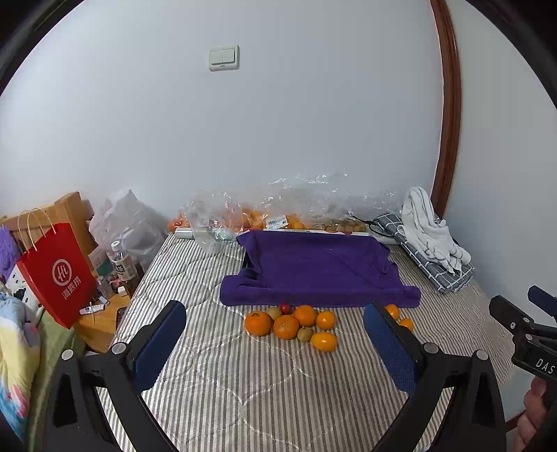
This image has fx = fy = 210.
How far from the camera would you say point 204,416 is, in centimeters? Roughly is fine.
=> That's 20 cm.
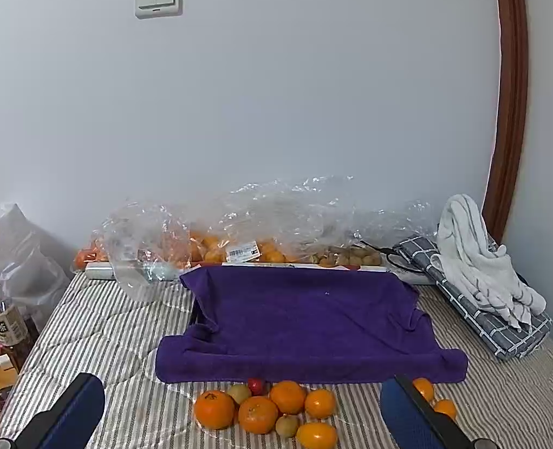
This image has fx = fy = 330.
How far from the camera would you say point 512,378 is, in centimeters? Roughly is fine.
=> That's 37 cm.
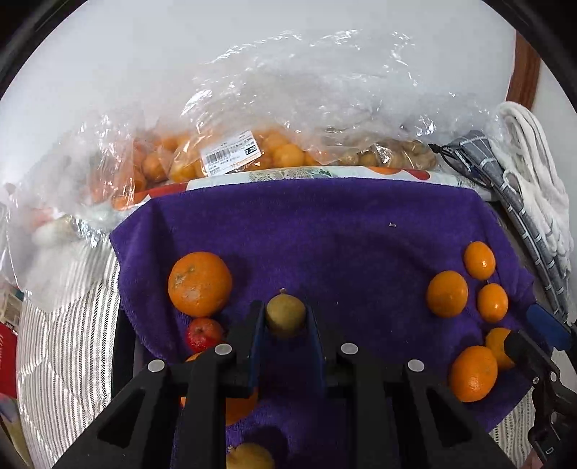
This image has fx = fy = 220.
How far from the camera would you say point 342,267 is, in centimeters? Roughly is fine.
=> That's 16 cm.
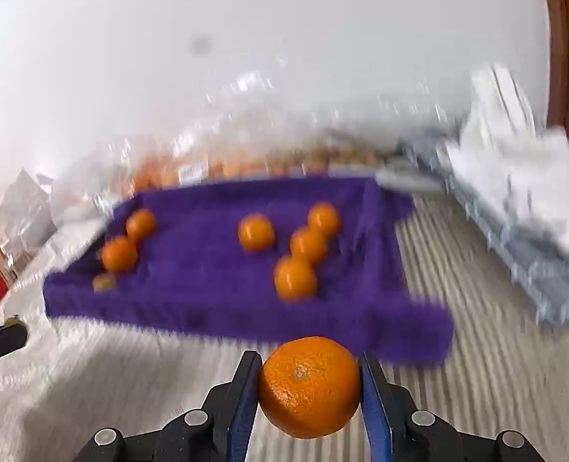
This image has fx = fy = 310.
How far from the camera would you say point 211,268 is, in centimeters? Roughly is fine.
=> That's 29 cm.
